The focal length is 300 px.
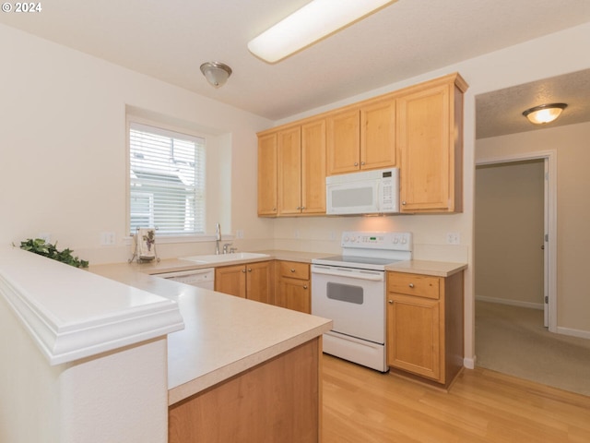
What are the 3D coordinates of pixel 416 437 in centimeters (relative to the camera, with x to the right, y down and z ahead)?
(69, 122, 171)

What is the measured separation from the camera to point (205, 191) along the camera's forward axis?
3477 millimetres

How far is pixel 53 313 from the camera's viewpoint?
49cm

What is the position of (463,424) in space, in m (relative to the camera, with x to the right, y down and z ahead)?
(1.01, 1.22, 1.82)

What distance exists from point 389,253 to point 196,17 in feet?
7.94

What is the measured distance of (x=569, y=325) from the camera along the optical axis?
130 inches

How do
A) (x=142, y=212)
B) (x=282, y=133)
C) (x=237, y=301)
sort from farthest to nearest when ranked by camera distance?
(x=282, y=133), (x=142, y=212), (x=237, y=301)

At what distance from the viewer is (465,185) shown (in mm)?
2545

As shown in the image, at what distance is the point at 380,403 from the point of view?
203 cm

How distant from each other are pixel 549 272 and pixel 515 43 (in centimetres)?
255

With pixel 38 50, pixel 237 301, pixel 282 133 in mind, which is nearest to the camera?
pixel 237 301

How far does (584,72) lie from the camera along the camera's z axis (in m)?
2.17

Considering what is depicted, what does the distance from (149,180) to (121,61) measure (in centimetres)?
104

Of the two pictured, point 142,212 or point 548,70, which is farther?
point 142,212

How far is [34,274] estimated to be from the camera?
860 mm

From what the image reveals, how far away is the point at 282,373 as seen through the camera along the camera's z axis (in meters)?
0.89

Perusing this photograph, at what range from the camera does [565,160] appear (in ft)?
11.0

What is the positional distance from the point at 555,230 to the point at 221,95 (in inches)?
156

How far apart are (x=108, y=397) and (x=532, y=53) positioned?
3.14 metres

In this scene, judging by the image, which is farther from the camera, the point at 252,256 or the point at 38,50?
the point at 252,256

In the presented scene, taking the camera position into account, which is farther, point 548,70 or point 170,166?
point 170,166

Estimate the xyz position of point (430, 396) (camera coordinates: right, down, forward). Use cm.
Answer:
(95, 122, 212)

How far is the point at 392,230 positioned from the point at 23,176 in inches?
119
